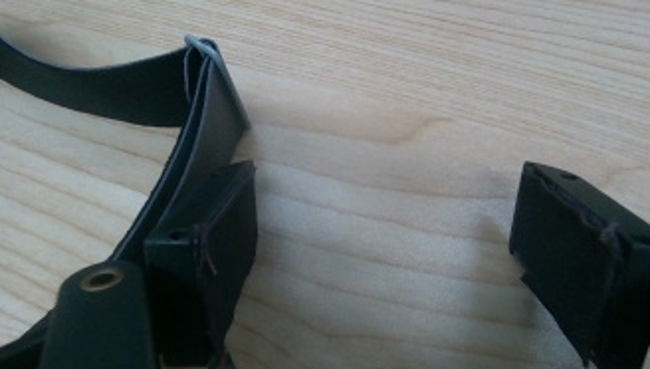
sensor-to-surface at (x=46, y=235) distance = 113 mm
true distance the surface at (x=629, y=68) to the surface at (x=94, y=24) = 179 mm
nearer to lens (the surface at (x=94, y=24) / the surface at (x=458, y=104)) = The surface at (x=458, y=104)
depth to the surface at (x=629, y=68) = 133 mm
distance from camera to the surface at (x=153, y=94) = 112 mm
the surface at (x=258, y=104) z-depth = 131 mm
